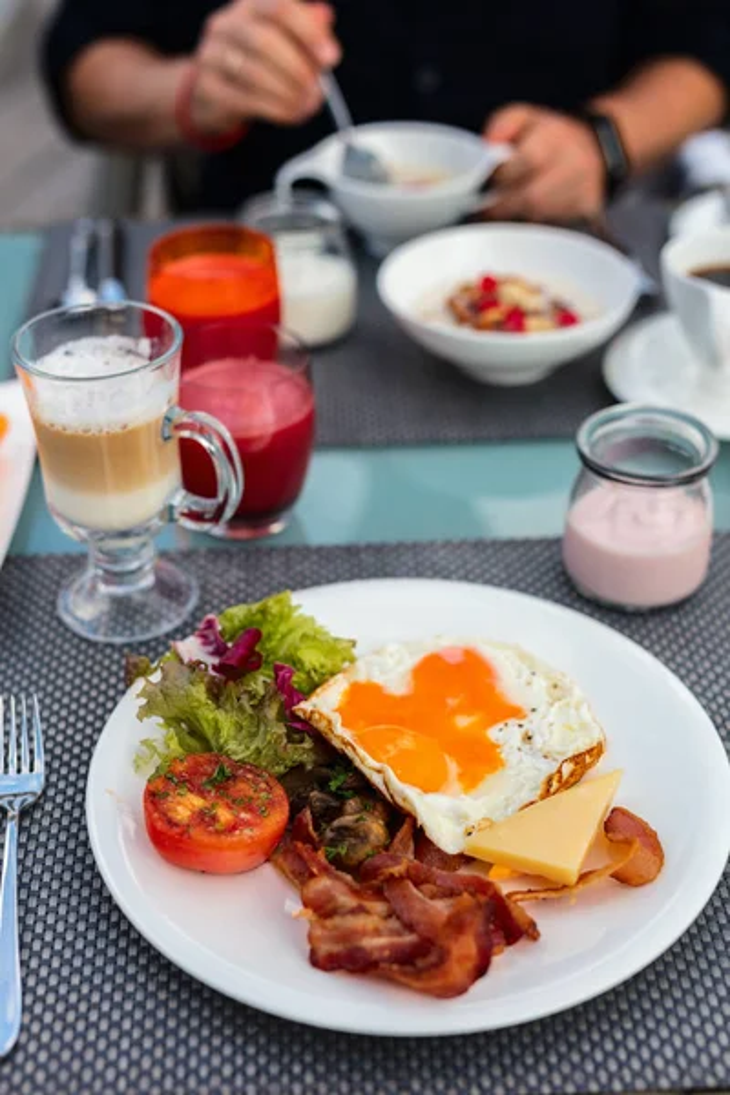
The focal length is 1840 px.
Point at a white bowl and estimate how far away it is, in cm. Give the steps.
Location: (504, 256)
Opposite edges: (380, 294), (637, 296)
Apparent size = √((637 - 380)² + (296 - 294)²) = 257 px
True size ≈ 14.1 cm
Depth = focal length · true size / apparent size = 1840 · 14.1 / 257 = 100.9 cm
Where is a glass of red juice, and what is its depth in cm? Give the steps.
Location: (254, 420)
Opposite edges: (247, 327), (261, 535)
Apparent size = √((261 - 247)² + (535 - 327)²) = 208 px
True size ≈ 9.6 cm
Depth = focal length · true size / apparent size = 1840 · 9.6 / 208 = 84.9 cm
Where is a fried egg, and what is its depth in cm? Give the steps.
Location: (457, 730)
Opposite edges: (296, 709), (603, 749)
Apparent size = √((603 - 296)² + (749 - 709)²) = 310 px
True size ≈ 11.9 cm
Depth = focal length · true size / apparent size = 1840 · 11.9 / 310 = 70.6 cm
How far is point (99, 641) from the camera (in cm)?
78.9
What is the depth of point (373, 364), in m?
0.991
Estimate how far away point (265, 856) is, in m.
0.671
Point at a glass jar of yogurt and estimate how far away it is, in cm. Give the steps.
Location: (641, 508)
Opposite edges: (628, 608), (652, 407)
Apparent size = √((652 - 628)² + (608 - 407)²) = 202 px
True size ≈ 8.8 cm
Depth = focal length · true size / apparent size = 1840 · 8.8 / 202 = 80.2 cm
